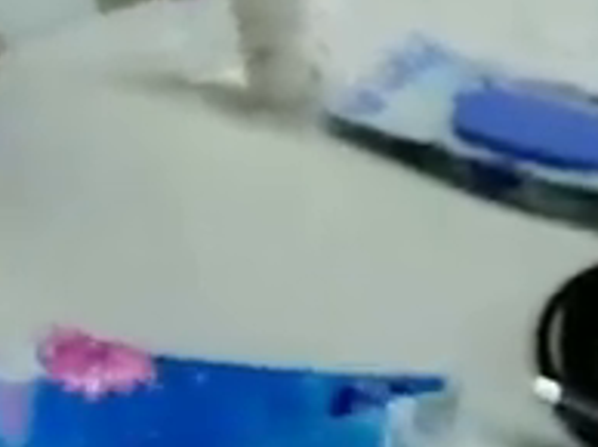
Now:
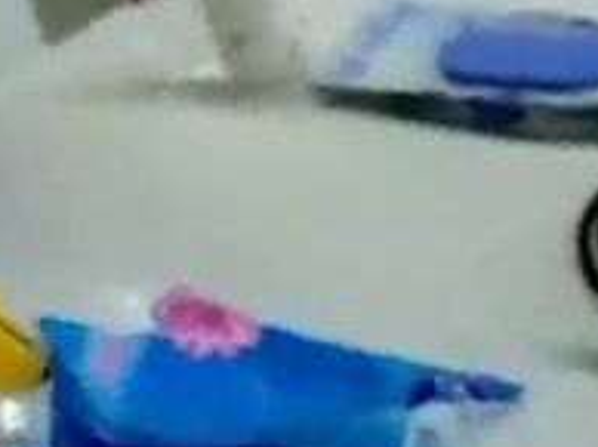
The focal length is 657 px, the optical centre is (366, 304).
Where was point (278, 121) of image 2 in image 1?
[287, 143]
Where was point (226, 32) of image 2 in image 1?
[252, 44]
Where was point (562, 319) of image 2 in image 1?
[508, 400]
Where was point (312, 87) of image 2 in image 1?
[326, 116]
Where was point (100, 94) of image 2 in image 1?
[126, 77]
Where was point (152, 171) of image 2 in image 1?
[152, 166]
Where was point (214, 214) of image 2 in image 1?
[198, 222]
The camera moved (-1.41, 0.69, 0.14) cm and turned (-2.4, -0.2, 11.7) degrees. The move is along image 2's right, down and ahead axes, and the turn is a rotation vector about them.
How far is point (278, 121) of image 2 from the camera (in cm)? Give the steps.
In image 1: (287, 143)
Lens distortion: too large to triangulate
Depth ~ 33.6 cm
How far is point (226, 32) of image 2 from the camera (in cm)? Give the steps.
In image 1: (252, 44)
Lens distortion: too large to triangulate
Depth ~ 34.4 cm
